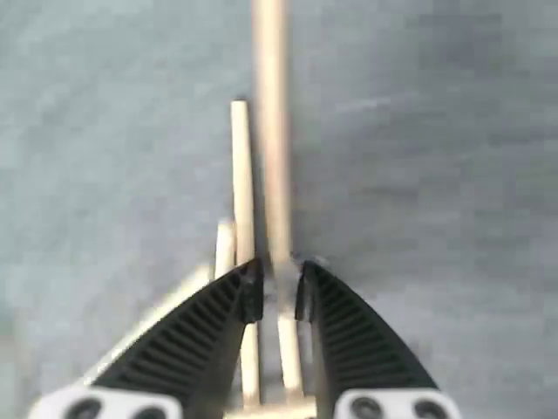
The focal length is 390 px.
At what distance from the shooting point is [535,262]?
0.431ft

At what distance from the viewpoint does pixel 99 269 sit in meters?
0.17

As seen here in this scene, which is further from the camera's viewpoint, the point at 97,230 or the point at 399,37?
the point at 97,230

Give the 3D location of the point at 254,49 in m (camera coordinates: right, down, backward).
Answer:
(-0.007, -0.055, -0.139)

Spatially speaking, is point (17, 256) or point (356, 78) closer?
point (356, 78)

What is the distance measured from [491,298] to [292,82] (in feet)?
0.33

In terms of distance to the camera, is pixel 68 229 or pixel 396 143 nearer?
pixel 396 143

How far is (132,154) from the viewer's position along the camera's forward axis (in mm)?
155

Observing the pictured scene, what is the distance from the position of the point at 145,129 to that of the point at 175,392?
104 millimetres

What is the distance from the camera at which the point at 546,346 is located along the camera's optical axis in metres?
0.14

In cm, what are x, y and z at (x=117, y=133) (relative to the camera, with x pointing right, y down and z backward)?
(-6.1, -2.8, -15.4)

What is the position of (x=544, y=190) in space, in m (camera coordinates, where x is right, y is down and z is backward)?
(0.085, -0.005, -0.126)

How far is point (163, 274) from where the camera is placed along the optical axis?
0.17m

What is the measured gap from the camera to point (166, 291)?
6.56 inches

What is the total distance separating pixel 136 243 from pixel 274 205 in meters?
0.06

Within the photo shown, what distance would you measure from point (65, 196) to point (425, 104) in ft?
0.47

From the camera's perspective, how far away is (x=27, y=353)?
0.604ft

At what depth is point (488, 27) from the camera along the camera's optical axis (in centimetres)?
11.7

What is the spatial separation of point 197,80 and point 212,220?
53 millimetres

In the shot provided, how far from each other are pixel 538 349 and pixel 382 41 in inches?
4.62

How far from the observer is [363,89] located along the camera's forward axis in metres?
0.13
